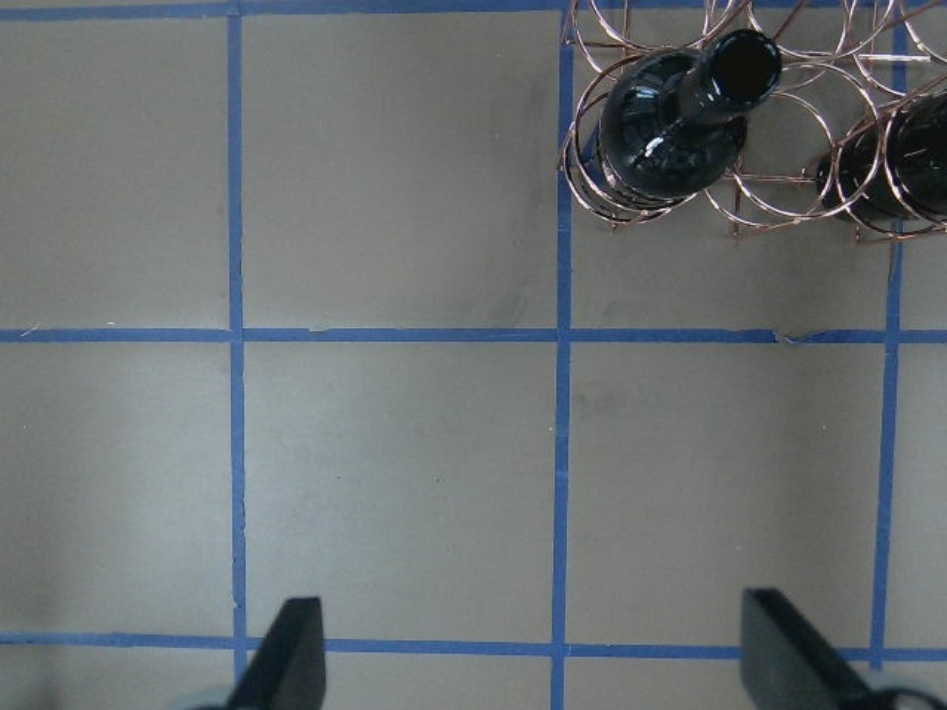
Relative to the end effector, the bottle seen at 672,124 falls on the right.
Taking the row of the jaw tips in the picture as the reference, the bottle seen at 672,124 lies above it.
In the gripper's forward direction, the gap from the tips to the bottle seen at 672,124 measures 16.3 cm.
